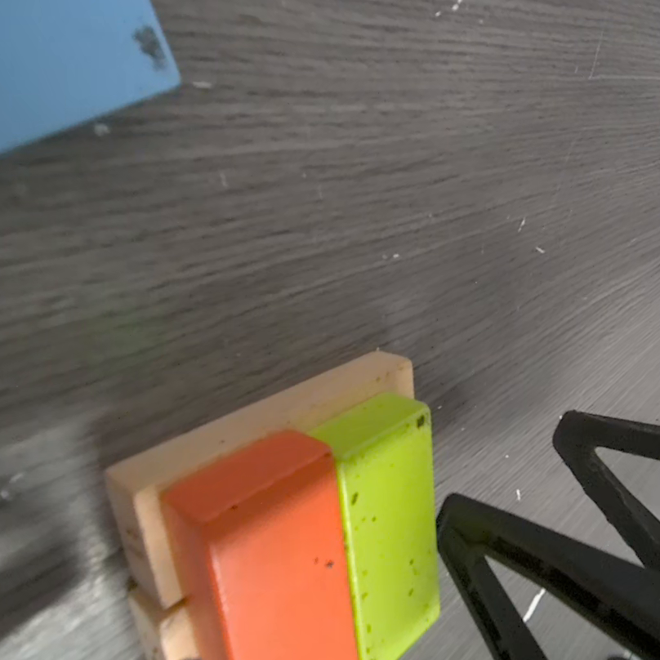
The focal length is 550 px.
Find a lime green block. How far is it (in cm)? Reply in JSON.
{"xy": [381, 437], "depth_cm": 11.6}
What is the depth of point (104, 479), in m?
0.104
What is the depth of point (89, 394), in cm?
9.9
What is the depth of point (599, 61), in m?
0.224
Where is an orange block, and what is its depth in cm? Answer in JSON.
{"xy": [256, 526], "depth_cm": 9.6}
